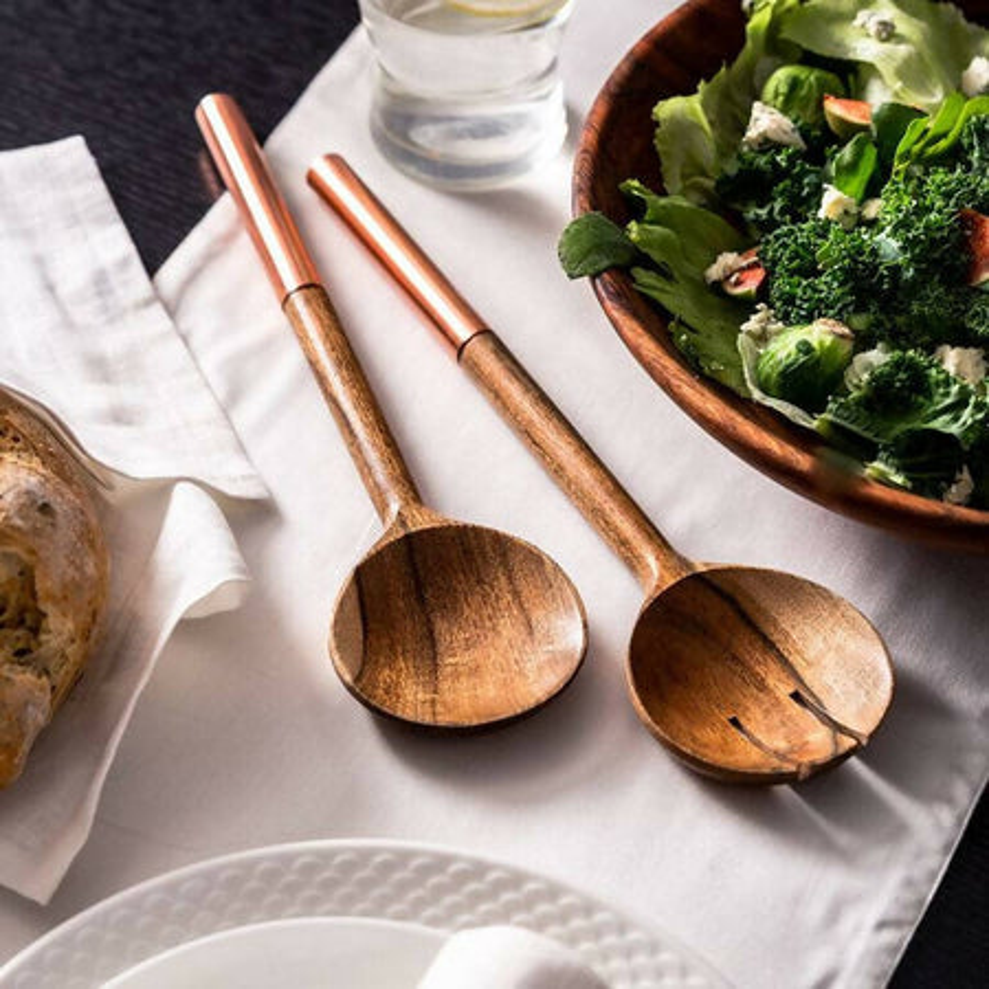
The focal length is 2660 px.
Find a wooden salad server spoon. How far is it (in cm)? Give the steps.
Pixel: (425, 565)
Opposite edges: (205, 99), (504, 719)
Size in the image = √((504 - 205)² + (719 - 99)²) = 688 px
True size ≈ 24.0 cm
Distance = focal length · true size / size in the image = 2660 · 24.0 / 688 = 92.8 cm
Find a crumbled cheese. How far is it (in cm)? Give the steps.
Pixel: (770, 128)
Opposite edges: (750, 121), (805, 146)
Size in the image = √((805 - 750)² + (146 - 121)²) = 60 px
True size ≈ 2.3 cm
Distance = focal length · true size / size in the image = 2660 · 2.3 / 60 = 102.0 cm
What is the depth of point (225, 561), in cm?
92.3
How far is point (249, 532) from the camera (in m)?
0.975
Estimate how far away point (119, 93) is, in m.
1.167
